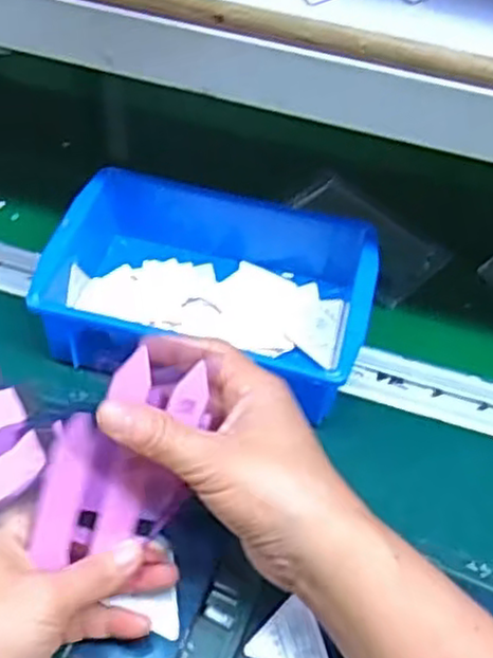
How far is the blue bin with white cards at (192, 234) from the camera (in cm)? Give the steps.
Opposite edges: (43, 249), (368, 329)
Actual span ~ 22.6 cm
Span in the image = sqrt((368 - 43)**2 + (329 - 249)**2) = 335 px
Focal length ~ 770 px
Depth = focal length * actual span / span in the image = 770 * 22.6 / 335 = 51.9 cm
